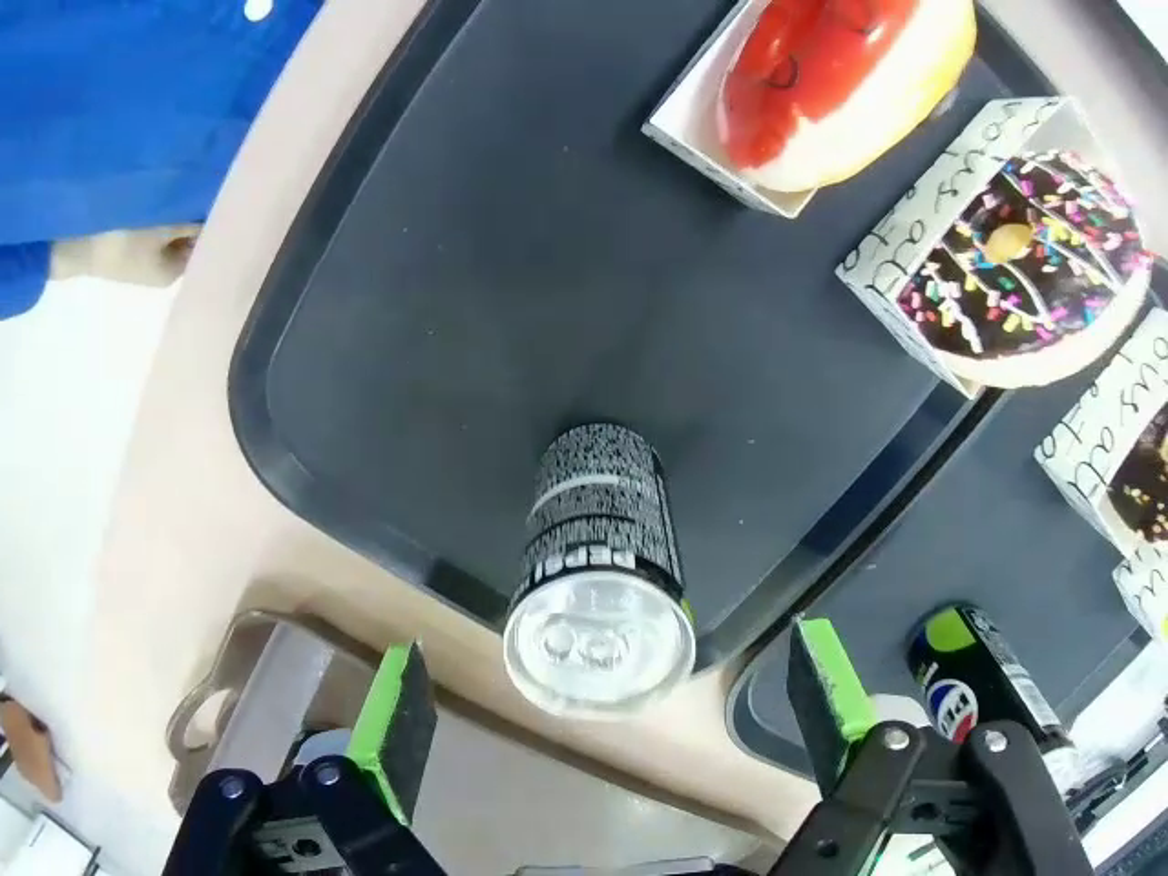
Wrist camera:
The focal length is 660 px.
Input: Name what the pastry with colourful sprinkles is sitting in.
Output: A white paper holder with black writing
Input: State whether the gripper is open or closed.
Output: The gripper is open.
Input: Please work out how wide the can near column 599, row 568 is. (Unit: centimeters) Reply in plain English.
Output: I'd estimate 4.2 centimeters.
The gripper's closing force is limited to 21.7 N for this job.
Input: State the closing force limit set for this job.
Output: The closing force limit is 21.7 N.
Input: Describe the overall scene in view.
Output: Two dark trays sit on a pale, curved surface, holding drink cans and doughnut-like pastries in small paper holders. A gripper with green-edged fingers reaches in from the bottom of the view. Part of a blue garment shows at the upper left.
